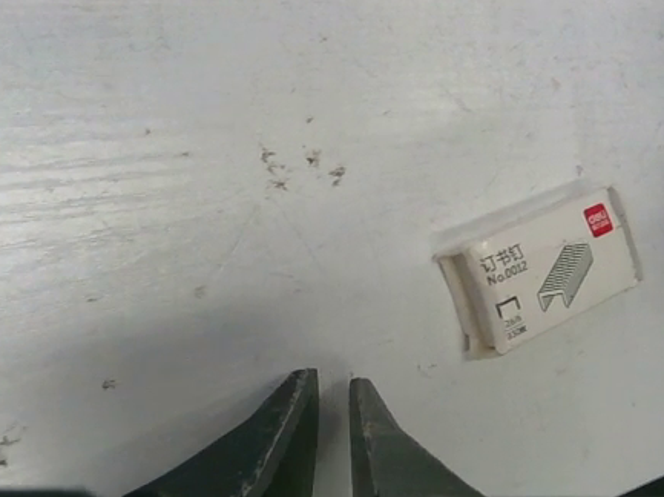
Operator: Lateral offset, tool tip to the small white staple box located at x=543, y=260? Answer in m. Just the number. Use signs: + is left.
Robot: -0.056
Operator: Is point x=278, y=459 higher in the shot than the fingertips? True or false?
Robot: False
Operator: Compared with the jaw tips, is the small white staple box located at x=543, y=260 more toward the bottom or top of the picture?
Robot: Top
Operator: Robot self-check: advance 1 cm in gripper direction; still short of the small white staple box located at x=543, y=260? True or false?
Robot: True
